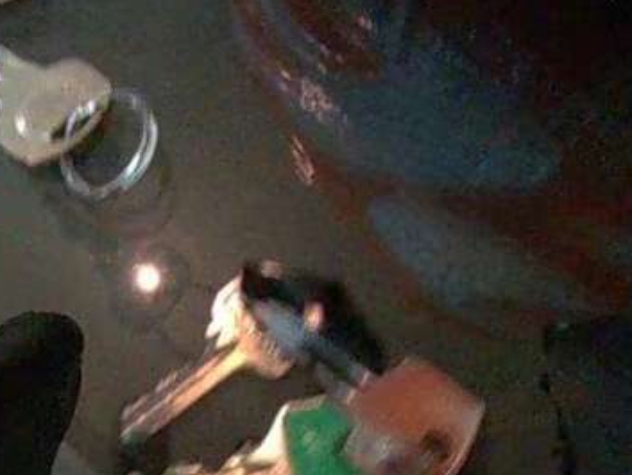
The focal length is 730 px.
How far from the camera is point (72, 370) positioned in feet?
0.321

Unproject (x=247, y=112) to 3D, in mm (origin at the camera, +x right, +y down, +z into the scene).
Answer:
(-16, -28, 165)

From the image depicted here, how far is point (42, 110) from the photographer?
0.517ft

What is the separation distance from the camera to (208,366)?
0.471 feet

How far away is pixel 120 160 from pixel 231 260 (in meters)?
0.034

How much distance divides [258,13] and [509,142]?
66 mm

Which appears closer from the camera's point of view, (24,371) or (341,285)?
(24,371)

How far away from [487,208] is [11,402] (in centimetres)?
11.2

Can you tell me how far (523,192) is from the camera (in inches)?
6.37

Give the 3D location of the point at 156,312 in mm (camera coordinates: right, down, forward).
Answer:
(-34, 16, 149)

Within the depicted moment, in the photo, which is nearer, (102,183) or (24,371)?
(24,371)

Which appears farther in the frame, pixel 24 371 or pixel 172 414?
pixel 172 414

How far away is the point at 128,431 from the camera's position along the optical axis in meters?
0.140

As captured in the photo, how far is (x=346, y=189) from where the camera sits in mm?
160

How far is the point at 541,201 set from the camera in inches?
6.36

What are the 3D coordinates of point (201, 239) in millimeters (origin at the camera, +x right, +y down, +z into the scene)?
(-25, 0, 155)

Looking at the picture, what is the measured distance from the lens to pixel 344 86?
168mm

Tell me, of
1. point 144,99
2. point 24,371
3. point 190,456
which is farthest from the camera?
point 144,99

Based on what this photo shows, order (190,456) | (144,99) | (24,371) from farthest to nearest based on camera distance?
(144,99)
(190,456)
(24,371)

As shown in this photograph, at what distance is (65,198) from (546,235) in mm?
105

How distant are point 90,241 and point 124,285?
13 mm

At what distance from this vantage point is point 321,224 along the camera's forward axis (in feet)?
0.513

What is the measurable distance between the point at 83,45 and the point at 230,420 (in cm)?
9.5
